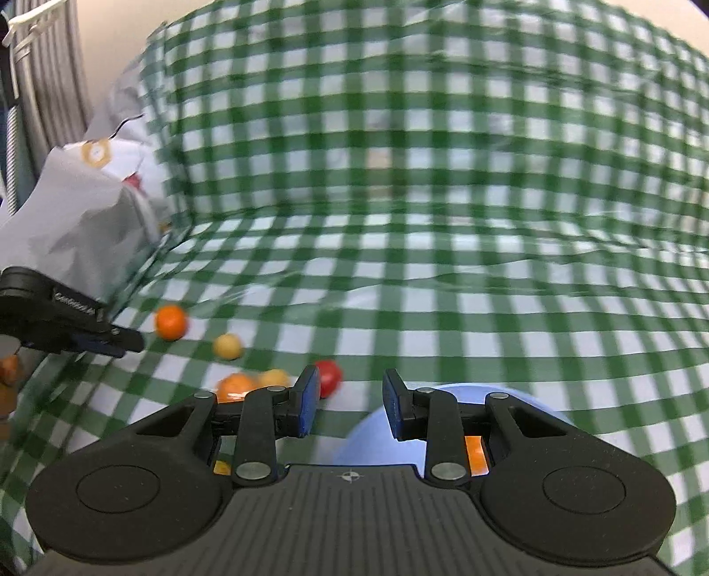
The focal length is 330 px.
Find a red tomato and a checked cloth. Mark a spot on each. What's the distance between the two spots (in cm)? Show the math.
Red tomato: pixel (331, 375), depth ≈ 27.8 cm
Checked cloth: pixel (471, 191), depth ≈ 47.2 cm
Gap across the image ≈ 30.7 cm
Depth gap = 47.2 - 27.8 = 19.4 cm
Total distance = √(gap across the image² + depth gap²) = √(30.7² + 19.4²) = 36.3 cm
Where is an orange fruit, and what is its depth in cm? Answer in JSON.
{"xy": [171, 318], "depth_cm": 32.5}
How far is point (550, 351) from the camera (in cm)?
28.5
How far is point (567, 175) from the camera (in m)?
0.42
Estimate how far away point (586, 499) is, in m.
0.04
